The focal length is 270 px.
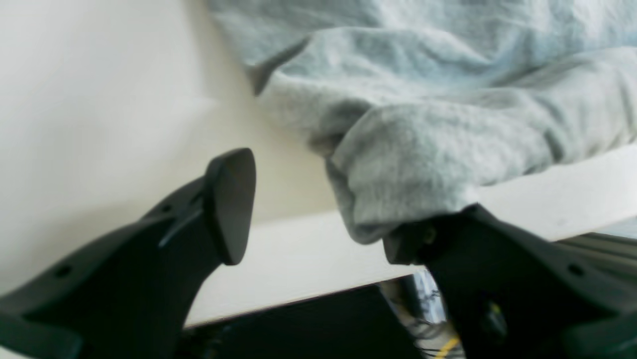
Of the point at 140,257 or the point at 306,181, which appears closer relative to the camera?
the point at 140,257

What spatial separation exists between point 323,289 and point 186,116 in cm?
16.0

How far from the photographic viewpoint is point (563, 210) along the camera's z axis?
0.707 feet

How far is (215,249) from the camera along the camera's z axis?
0.291 ft

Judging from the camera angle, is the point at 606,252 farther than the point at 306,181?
Yes

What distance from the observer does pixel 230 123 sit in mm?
195

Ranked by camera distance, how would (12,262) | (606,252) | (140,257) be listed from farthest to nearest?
(606,252) > (12,262) > (140,257)

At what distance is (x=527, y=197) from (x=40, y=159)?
36.9cm

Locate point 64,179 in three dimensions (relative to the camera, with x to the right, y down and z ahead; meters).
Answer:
(-0.188, -0.002, 0.194)

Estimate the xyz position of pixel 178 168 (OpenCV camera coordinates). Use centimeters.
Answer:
(-10.4, -1.0, 19.4)

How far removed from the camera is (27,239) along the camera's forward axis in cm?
19.3

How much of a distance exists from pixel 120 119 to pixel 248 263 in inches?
5.48

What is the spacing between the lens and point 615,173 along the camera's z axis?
0.22 metres

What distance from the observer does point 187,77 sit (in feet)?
0.64

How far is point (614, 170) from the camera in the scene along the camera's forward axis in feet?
0.72

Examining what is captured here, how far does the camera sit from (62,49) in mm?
194

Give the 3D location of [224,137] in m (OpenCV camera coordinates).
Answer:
(-0.072, -0.032, 0.195)

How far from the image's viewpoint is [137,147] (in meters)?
0.19

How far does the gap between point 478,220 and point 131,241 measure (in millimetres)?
83

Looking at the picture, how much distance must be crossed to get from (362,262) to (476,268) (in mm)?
132

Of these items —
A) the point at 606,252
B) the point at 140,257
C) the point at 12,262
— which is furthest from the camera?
the point at 606,252

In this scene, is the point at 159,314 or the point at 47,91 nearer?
the point at 159,314

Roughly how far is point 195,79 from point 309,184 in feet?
0.37
